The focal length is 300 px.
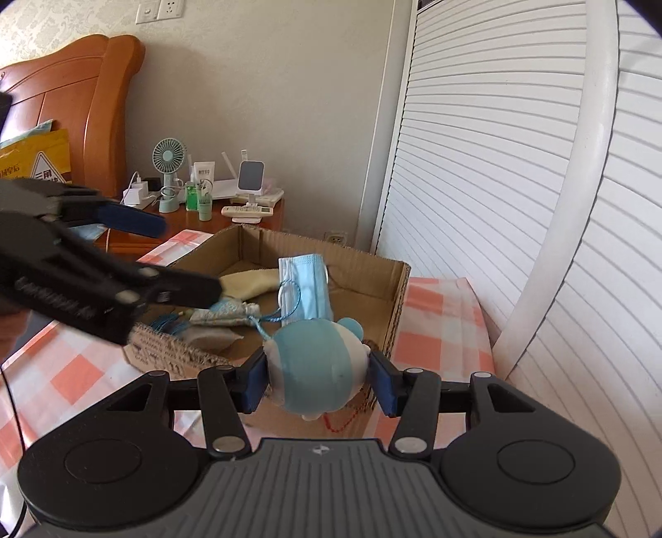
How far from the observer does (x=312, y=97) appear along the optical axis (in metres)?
0.85

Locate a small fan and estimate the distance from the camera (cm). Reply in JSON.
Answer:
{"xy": [168, 159], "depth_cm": 73.6}

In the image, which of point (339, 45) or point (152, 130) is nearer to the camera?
point (339, 45)

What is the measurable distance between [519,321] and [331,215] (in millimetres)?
838

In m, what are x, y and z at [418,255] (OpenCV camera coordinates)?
(0.244, -0.070, 0.739)

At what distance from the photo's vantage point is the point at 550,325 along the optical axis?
27.6cm

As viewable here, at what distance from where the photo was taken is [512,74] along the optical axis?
336 millimetres

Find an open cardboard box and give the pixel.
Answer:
(397, 298)

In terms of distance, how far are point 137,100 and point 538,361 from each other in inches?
47.95

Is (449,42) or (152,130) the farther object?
(152,130)

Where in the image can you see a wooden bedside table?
(196, 222)

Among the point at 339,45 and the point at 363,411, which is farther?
the point at 339,45

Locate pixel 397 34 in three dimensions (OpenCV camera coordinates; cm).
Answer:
(24.9, -79.6, 72.2)

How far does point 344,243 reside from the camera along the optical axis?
3.762 ft

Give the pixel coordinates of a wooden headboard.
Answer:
(83, 95)

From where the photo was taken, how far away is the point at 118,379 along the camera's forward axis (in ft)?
0.87

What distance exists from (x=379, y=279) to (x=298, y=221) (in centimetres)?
72.7

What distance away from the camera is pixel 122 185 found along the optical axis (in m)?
0.77

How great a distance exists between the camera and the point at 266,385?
4.61 inches

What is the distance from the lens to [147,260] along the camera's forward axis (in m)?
0.46

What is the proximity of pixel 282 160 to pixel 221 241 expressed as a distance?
25.72 inches
